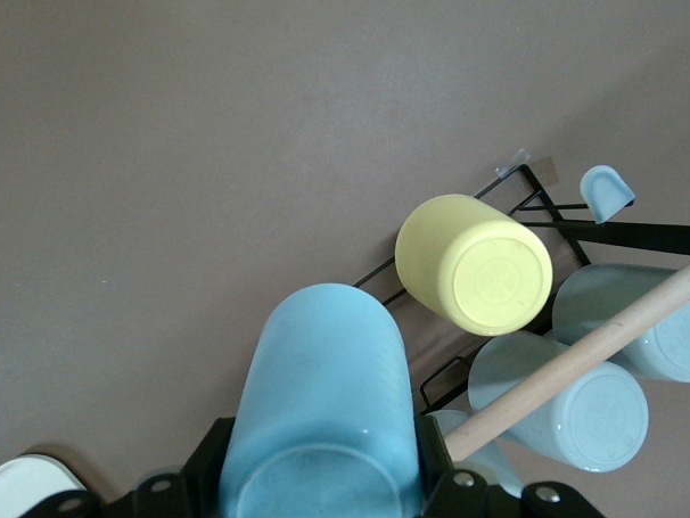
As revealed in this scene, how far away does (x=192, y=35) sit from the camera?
0.345 metres

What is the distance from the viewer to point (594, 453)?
21.9 centimetres

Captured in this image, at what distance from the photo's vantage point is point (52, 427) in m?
0.372

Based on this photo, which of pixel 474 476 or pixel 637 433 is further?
pixel 637 433

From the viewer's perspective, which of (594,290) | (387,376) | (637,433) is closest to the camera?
(387,376)

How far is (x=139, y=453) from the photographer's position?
378 mm

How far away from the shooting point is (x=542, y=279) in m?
0.210

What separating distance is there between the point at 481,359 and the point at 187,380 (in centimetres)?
24.2

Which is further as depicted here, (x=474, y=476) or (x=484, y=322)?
(x=484, y=322)

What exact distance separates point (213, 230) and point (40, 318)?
16.0cm

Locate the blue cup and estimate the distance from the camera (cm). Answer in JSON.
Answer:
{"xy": [318, 417], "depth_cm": 11.3}

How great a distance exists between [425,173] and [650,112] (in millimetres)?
199

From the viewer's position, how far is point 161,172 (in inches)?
13.96

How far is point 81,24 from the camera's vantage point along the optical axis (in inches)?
13.40

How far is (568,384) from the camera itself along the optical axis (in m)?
0.201

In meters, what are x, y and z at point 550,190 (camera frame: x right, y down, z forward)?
(0.174, -0.058, 0.370)

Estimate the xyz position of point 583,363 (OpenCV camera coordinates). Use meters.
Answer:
(0.110, 0.048, 0.199)

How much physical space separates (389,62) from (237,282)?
0.217 metres
